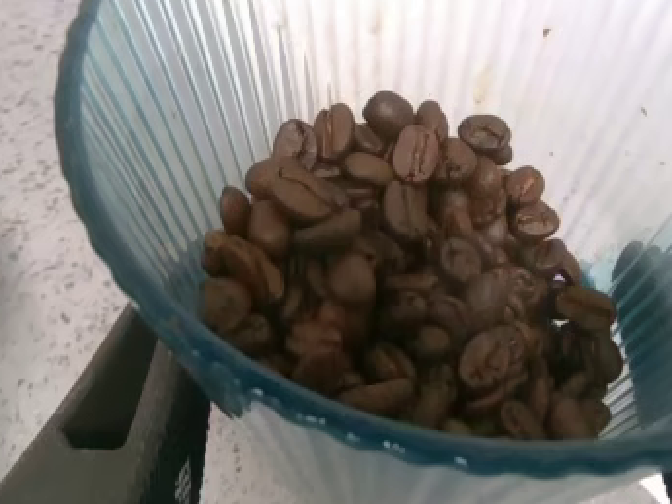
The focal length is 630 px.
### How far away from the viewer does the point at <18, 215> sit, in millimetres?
308mm

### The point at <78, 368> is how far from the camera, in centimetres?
28.7cm

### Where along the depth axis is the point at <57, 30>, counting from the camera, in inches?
14.3in

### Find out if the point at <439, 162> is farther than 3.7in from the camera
yes

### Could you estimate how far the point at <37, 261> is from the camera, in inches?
11.9in

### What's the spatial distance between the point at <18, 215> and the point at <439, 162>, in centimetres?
24.9cm

